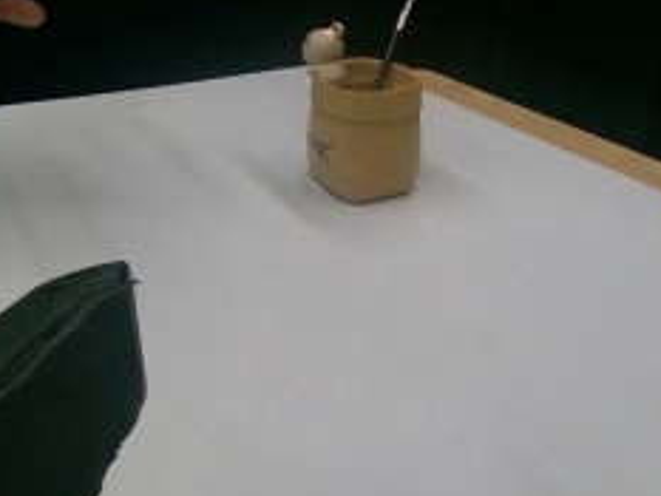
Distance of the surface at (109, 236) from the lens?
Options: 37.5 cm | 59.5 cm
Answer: 37.5 cm
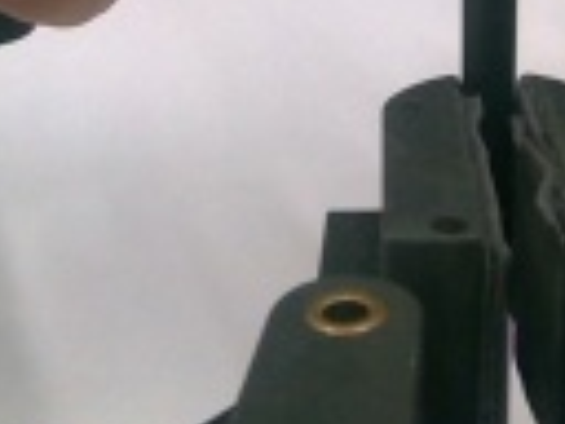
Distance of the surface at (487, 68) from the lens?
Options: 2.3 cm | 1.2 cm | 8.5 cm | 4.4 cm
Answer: 8.5 cm
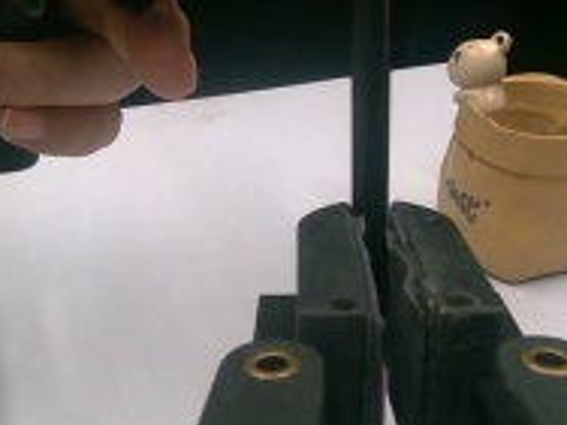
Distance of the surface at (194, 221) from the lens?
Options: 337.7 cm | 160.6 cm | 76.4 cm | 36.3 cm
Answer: 36.3 cm
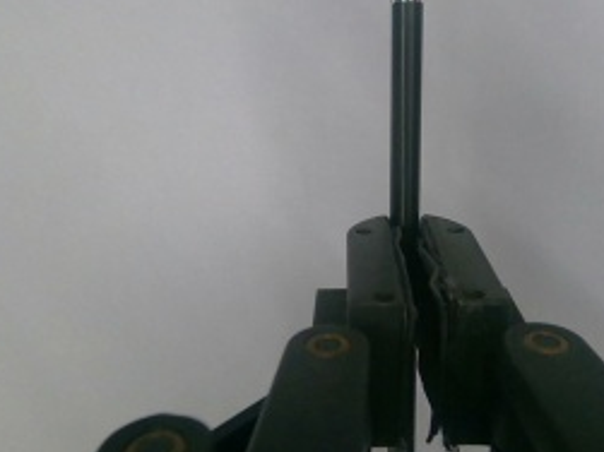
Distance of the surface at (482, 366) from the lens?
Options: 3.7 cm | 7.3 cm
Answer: 7.3 cm
